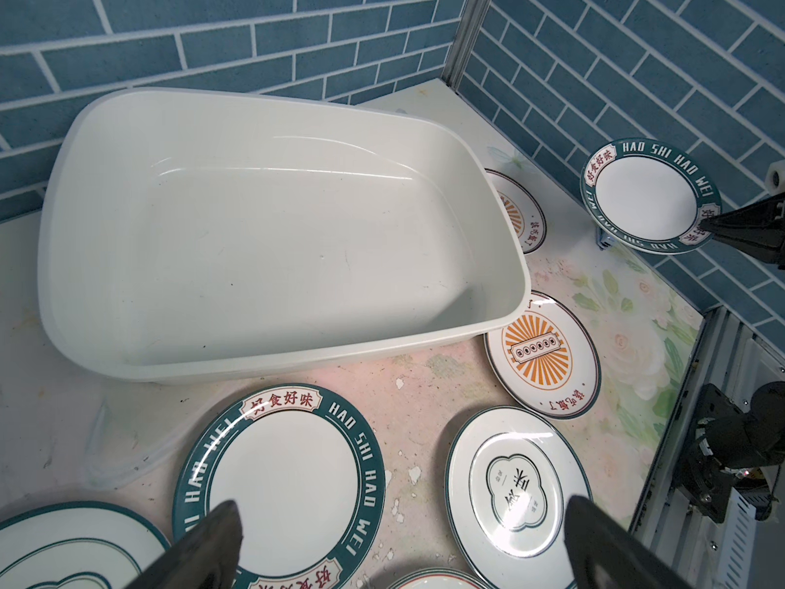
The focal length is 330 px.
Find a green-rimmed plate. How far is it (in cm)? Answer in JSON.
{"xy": [287, 455], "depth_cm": 32.3}
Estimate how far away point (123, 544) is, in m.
0.260
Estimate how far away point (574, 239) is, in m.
0.615
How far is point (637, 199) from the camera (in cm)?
45.1
